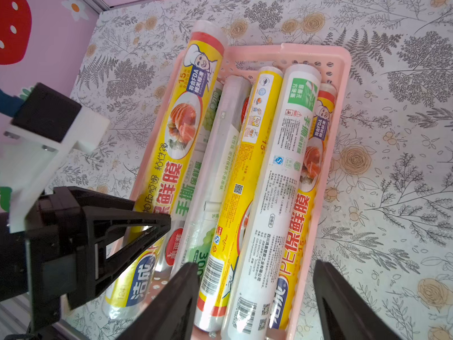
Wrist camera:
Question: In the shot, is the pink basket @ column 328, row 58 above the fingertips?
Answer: Yes.

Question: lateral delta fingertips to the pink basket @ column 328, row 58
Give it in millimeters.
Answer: For the pink basket @ column 328, row 58: 87 millimeters to the right.

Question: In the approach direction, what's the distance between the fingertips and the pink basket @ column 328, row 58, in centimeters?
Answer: The pink basket @ column 328, row 58: 19.8 centimeters.

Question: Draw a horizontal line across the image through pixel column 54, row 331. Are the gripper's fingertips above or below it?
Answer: The gripper's fingertips appear above pixel column 54, row 331 in the image.

